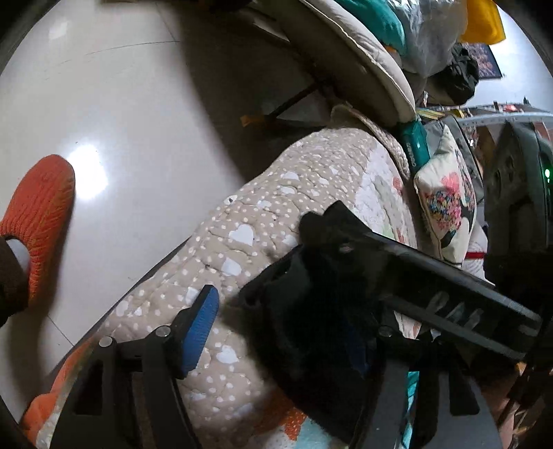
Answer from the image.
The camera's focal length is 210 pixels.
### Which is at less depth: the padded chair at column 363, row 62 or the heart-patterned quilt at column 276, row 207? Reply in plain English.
Looks like the heart-patterned quilt.

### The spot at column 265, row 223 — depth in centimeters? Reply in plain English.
Roughly 16.0 centimetres.

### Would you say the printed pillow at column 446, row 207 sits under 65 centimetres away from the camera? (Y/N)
Y

